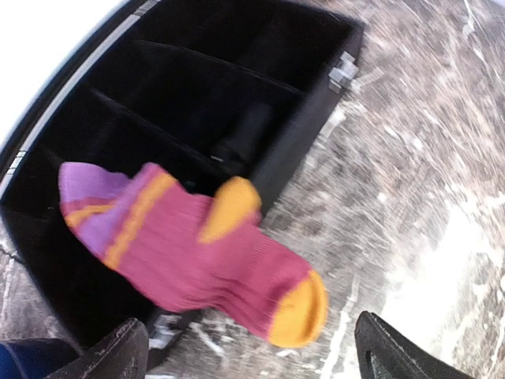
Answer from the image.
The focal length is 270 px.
Horizontal move in the image needed to bring the sock to the metal latch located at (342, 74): right.
The vertical direction in the picture that takes the metal latch to the sock is down.
